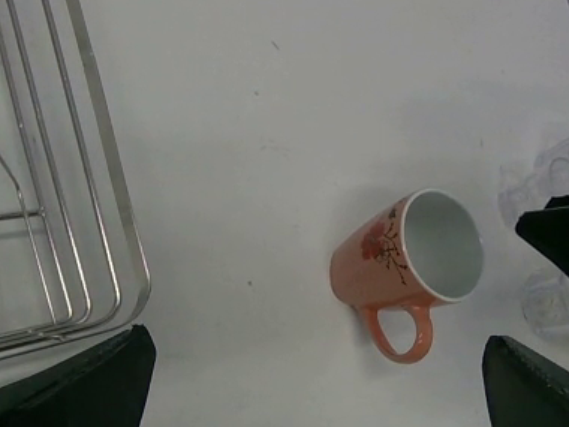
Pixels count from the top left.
Hey, if I nudge the gripper 20 cm forward, are the fingertips going to end up past the dish rack located at (3, 252)?

yep

Say right or left: which way should the dish rack located at (3, 252) move to be centred horizontally in this photo?

right

With the gripper camera fixed, should the terracotta mug be shifted right or left to centre it horizontally?

left

